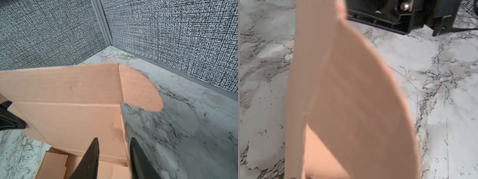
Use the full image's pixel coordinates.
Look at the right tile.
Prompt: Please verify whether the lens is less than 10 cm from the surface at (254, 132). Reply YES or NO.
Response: NO.

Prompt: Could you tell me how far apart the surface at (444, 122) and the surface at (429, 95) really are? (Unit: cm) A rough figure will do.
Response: 4

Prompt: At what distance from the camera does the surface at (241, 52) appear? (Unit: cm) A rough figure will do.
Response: 27

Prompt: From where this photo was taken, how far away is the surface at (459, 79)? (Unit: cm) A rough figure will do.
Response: 44

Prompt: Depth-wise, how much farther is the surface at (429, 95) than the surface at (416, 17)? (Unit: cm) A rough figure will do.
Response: 19

